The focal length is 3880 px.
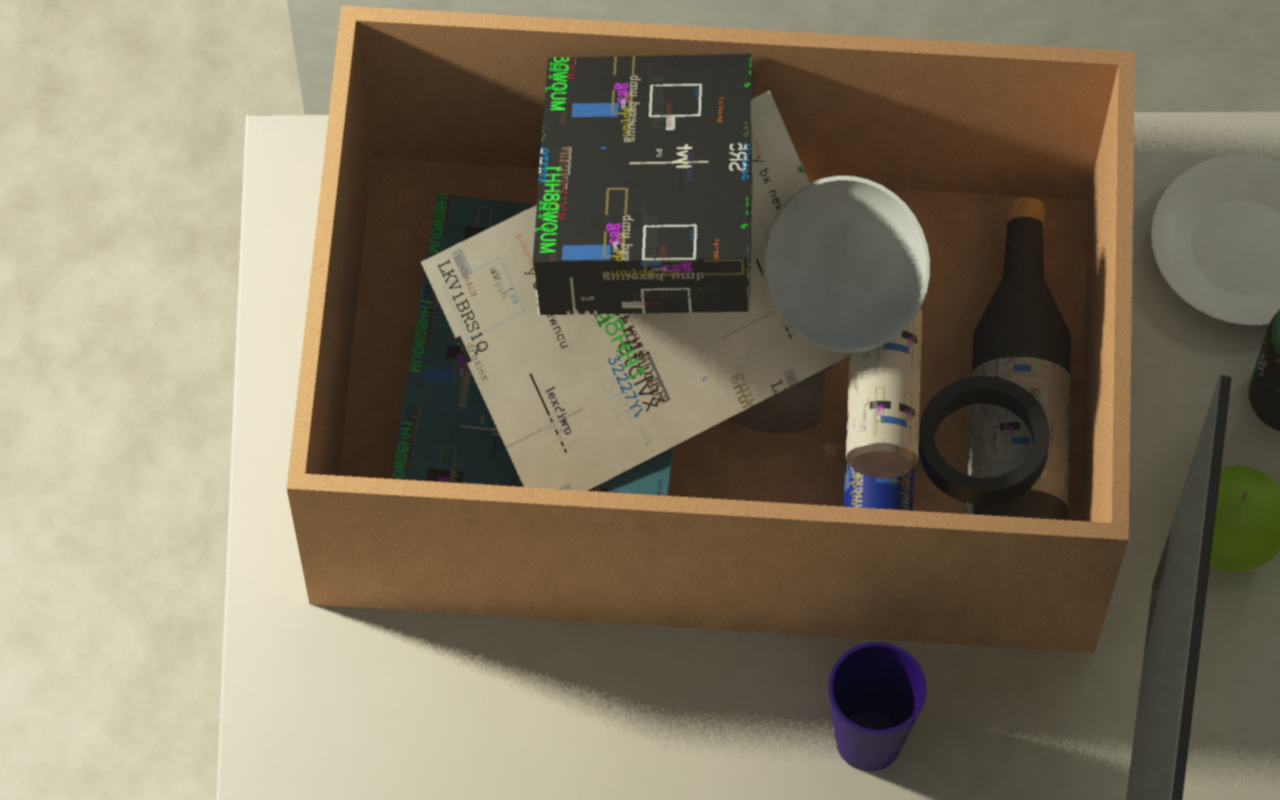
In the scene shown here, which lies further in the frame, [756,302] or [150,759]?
[150,759]

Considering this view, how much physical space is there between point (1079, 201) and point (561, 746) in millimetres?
619

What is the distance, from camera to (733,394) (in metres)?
2.923

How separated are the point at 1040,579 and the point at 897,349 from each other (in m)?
0.205

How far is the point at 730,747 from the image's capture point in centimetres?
291.4

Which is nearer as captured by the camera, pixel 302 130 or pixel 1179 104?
pixel 302 130

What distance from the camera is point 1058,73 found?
115.37 inches

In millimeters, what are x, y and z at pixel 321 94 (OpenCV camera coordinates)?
(-313, -301, 3813)

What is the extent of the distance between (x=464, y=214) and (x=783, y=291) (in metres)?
0.278

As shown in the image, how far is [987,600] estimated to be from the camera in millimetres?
2867

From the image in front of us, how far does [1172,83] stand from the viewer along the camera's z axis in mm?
3802

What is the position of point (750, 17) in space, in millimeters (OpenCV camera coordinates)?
(105, -364, 3684)

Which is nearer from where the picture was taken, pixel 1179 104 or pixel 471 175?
pixel 471 175

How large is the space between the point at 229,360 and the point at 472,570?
119.4cm

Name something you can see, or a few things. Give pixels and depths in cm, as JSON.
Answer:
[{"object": "box", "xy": [645, 185], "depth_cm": 283.8}]

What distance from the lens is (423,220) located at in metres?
3.100

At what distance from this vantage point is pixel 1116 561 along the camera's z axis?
2.785 meters

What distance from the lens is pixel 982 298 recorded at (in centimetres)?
307.2
